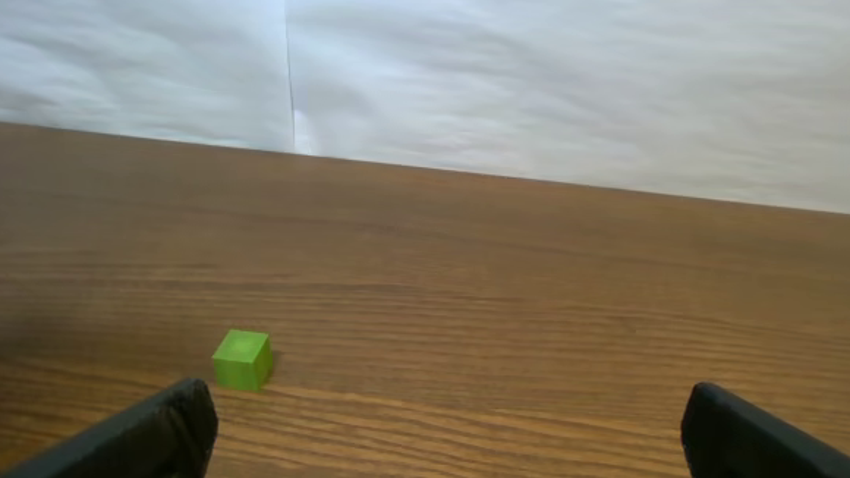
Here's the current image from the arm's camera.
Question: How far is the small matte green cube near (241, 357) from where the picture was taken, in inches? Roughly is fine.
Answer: The camera is 12 in from the small matte green cube near (241, 357).

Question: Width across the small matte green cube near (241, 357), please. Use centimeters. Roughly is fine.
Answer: I'd estimate 3 cm.

